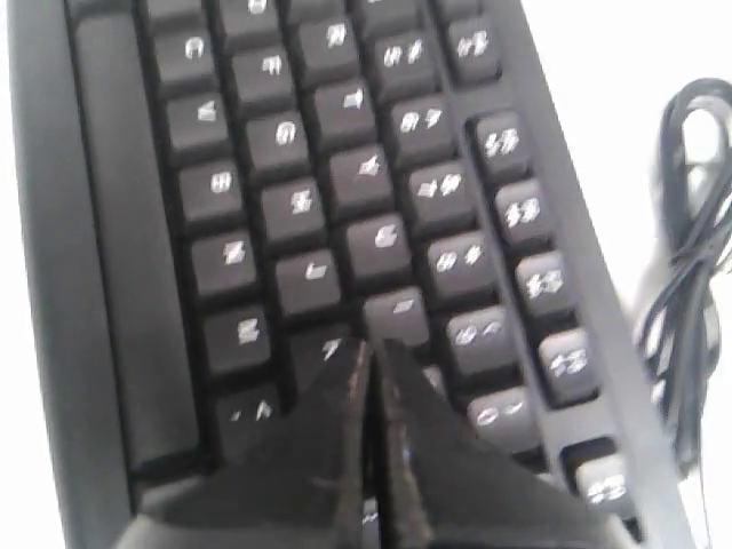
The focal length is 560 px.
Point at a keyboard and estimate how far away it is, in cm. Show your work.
Location: (287, 206)
Opposite edges: (29, 274), (607, 274)
Span in the image = 607 - 29 = 578 px
True span ≈ 14.7 cm
Distance = focal length * true span / span in the image = 560 * 14.7 / 578 = 14.2 cm
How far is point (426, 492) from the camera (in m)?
0.060
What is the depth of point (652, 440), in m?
0.137
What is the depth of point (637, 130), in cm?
17.9
